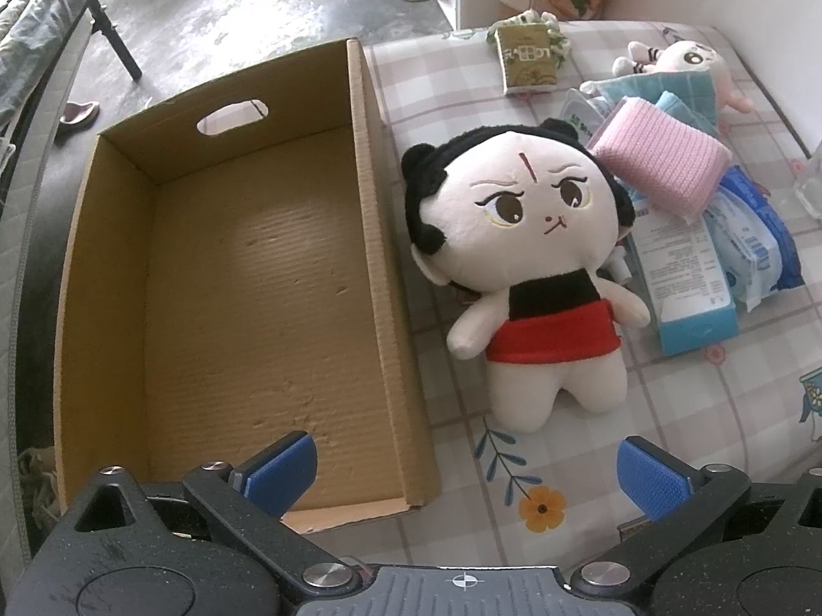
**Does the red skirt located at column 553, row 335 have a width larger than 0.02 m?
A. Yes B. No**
A

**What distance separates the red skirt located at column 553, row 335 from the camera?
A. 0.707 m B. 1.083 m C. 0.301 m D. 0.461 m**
C

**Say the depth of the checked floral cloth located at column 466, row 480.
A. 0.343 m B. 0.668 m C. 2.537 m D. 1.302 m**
A

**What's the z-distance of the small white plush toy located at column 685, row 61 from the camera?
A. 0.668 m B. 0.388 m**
B

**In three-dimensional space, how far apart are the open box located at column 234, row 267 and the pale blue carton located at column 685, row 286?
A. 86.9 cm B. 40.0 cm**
B

